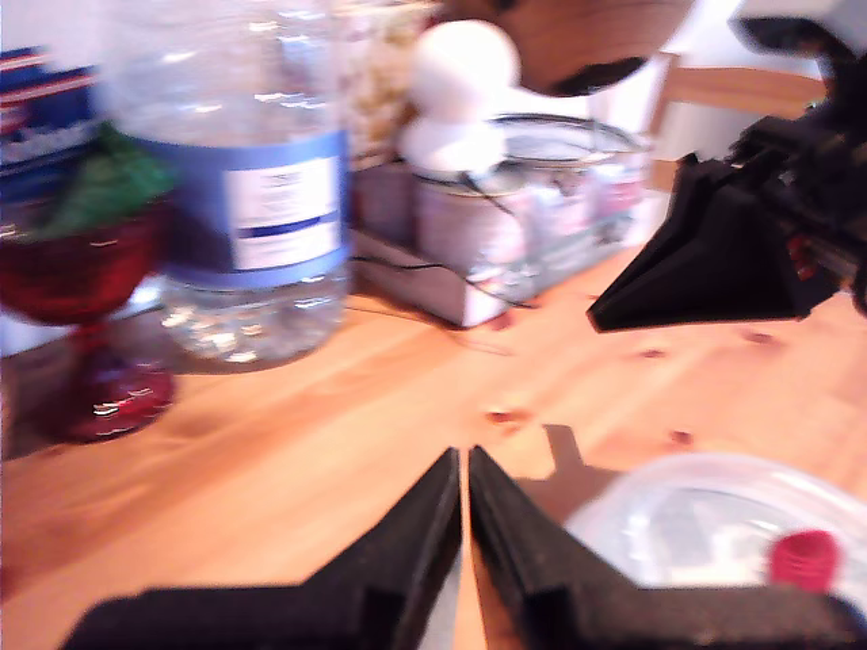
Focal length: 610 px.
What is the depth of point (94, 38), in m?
0.390
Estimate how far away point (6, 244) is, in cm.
32.2
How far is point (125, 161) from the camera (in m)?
0.364
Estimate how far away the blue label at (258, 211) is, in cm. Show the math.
Actual size ≈ 12.2 cm
Edges: (175, 215), (347, 208)
Apparent size = sqrt((347 - 175)^2 + (215 - 208)^2) = 172 px
Distance from the camera = focal length * actual size / apparent size = 610 * 12.2 / 172 = 43.3 cm
